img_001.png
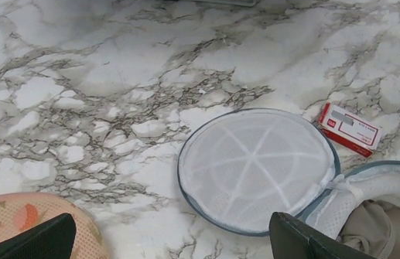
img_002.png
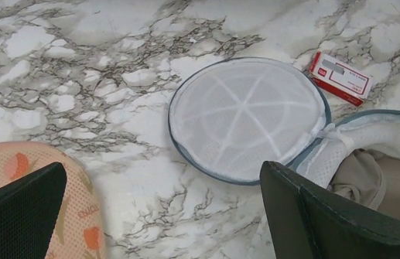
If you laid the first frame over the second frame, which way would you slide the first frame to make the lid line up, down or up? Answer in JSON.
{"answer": "up"}
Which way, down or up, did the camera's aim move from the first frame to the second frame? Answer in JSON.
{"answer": "down"}
